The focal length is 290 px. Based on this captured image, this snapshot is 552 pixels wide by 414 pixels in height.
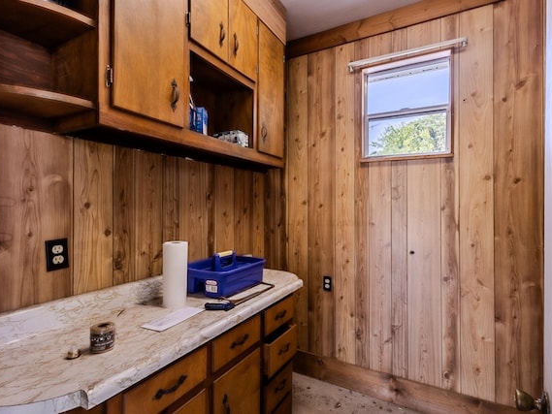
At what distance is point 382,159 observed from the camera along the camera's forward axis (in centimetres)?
211

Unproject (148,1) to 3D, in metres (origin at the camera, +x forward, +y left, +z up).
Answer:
(1.22, 0.52, 0.85)

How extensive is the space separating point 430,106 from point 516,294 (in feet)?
4.34

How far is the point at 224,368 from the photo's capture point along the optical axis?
1.26 metres

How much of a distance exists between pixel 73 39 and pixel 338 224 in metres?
1.89

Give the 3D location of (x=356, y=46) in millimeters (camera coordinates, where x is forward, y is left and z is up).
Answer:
(2215, -620, 1236)

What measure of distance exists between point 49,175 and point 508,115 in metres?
2.45

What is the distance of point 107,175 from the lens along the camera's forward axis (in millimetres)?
1415

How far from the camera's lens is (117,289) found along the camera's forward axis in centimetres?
139

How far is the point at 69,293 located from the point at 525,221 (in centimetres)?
242

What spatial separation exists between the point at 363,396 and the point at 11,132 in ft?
8.35

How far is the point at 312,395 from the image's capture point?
2.15m

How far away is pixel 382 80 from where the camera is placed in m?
2.20

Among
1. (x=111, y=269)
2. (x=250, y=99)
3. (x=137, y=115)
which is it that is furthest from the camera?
(x=250, y=99)

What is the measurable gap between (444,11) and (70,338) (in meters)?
2.70

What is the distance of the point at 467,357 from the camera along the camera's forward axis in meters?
1.84

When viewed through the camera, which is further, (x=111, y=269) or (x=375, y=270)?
(x=375, y=270)

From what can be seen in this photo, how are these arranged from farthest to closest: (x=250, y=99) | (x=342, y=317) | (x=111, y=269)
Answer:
(x=342, y=317)
(x=250, y=99)
(x=111, y=269)

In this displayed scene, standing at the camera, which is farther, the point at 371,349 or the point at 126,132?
the point at 371,349

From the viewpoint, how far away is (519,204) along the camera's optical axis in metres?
1.71

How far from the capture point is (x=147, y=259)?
63.1 inches

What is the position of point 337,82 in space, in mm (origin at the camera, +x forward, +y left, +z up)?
(2300, -488, 988)

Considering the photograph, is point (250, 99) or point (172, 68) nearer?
point (172, 68)
